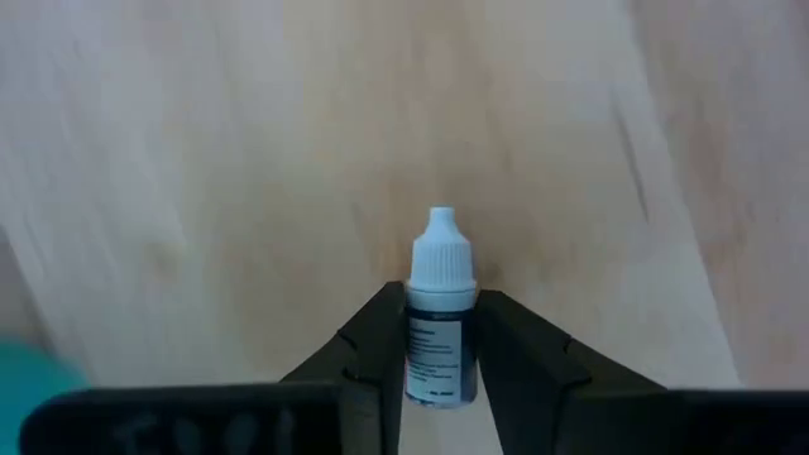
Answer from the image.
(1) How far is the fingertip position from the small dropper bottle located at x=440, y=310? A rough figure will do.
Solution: 13 mm
